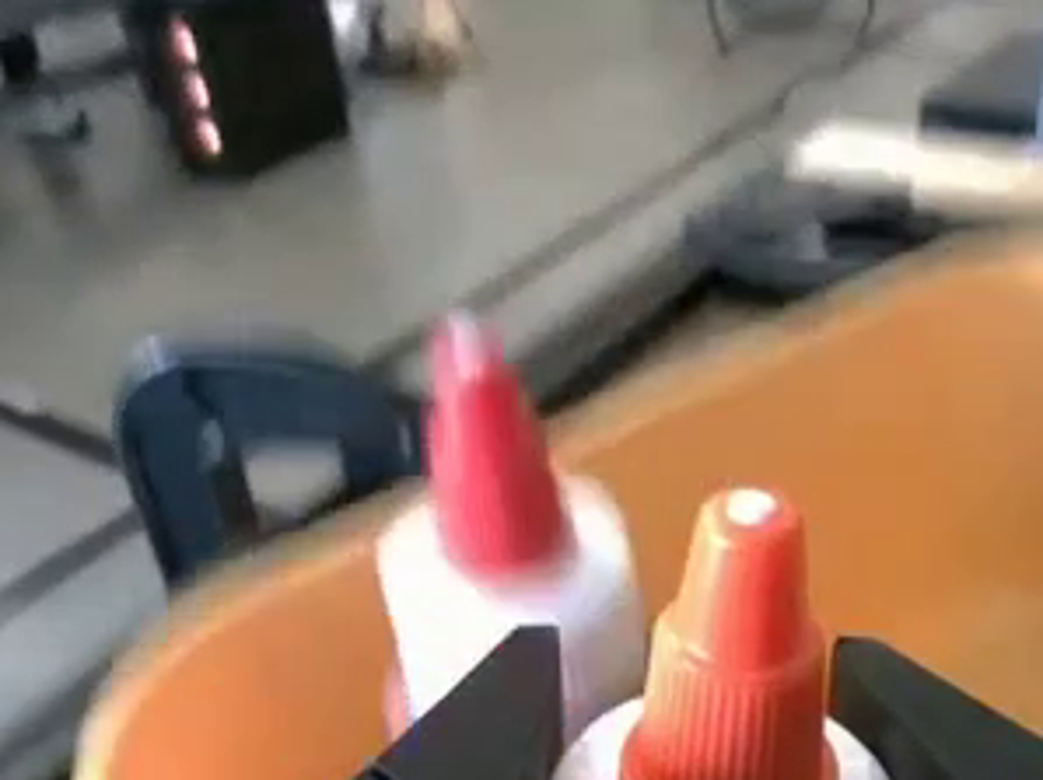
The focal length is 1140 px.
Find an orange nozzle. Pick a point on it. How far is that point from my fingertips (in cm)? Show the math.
Where the fingertips would meet: pixel (728, 697), depth: about 11.0 cm
Orange nozzle: pixel (729, 757), depth: about 7.3 cm
Forward = object depth - fingertip depth = 7.3 - 11.0 = -3.7 cm
Right of the fingertips: about -0.3 cm
Down from the fingertips: about -0.3 cm
Total distance = sqrt(forward^2 + right^2 + down^2) = sqrt((-3.7)^2 + (-0.3)^2 + (-0.3)^2) = 3.7 cm
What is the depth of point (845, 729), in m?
0.096
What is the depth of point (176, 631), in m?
0.139
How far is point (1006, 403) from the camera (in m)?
0.221
